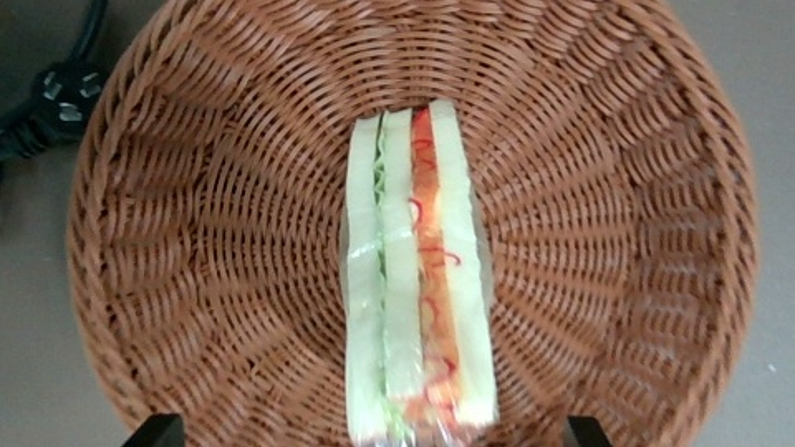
aim check on the sandwich at (418, 285), tolerance 0.9cm
(yes/no) No
How far is the basket at (224, 144) from where the fingertips are, in cm? Tell me briefly. About 18.6cm.
From this vantage point, how far off is the sandwich at (418, 285), in cm? Answer in a sentence. It's about 22.8cm away.
